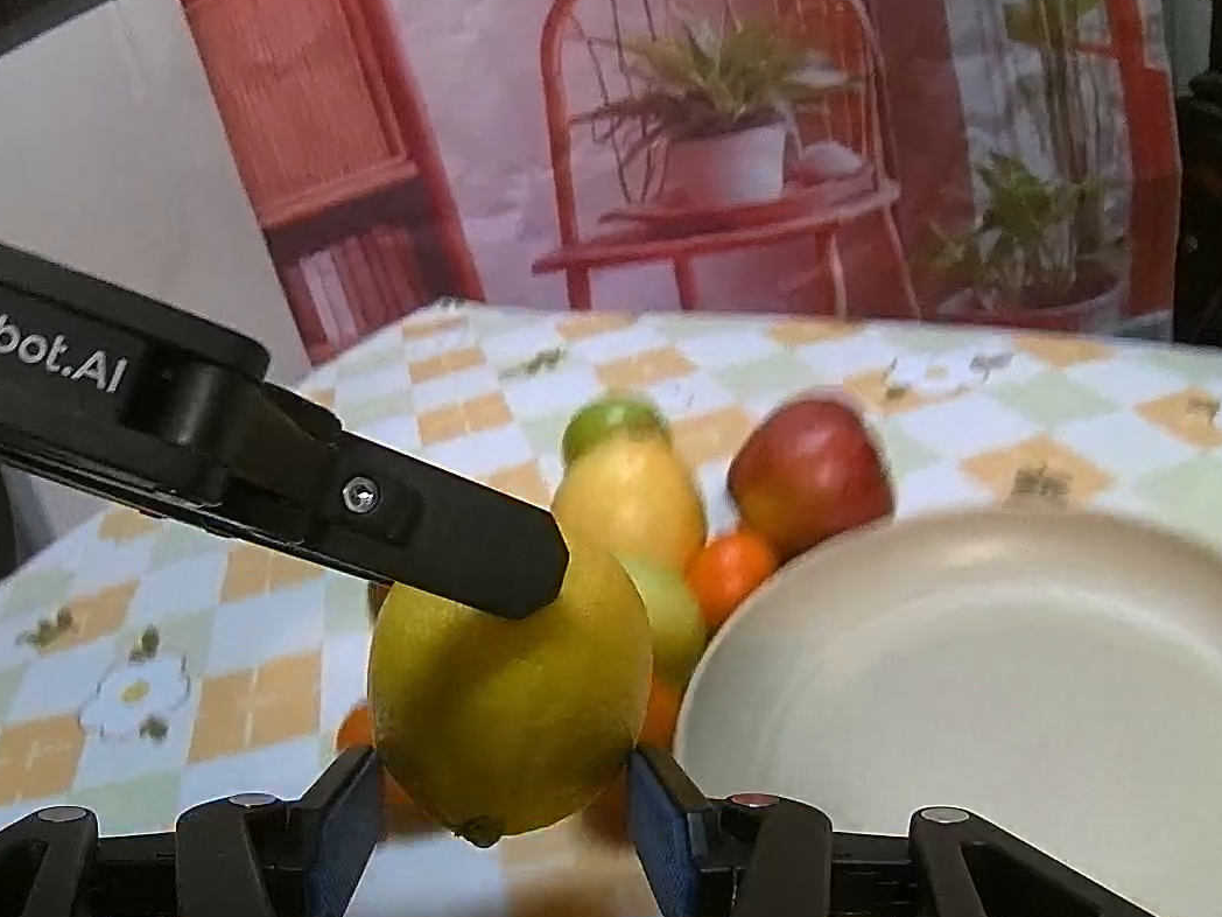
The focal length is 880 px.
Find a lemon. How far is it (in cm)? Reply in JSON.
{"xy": [501, 721], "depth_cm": 12.4}
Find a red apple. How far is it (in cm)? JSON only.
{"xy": [807, 474], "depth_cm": 26.8}
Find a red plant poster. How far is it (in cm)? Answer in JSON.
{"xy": [800, 27], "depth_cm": 80.0}
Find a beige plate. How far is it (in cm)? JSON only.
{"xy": [1098, 685], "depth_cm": 21.1}
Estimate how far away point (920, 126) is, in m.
0.86
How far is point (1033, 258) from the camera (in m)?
0.95
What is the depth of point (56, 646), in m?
0.41
